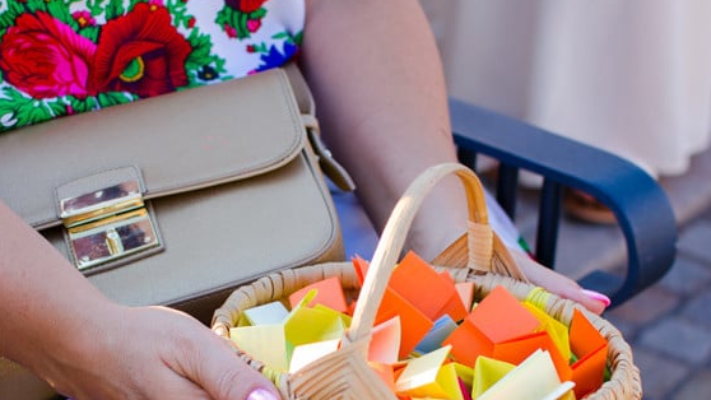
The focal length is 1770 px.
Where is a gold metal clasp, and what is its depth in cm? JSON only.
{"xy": [108, 226], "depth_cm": 111.5}
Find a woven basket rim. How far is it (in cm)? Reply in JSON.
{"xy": [492, 280], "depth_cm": 111.6}
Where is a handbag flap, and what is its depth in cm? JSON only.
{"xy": [147, 145], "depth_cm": 114.7}
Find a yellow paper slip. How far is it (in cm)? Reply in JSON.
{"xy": [517, 389], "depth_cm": 100.3}
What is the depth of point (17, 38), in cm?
115.4
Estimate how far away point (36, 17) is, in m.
1.16
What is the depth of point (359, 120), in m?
1.27
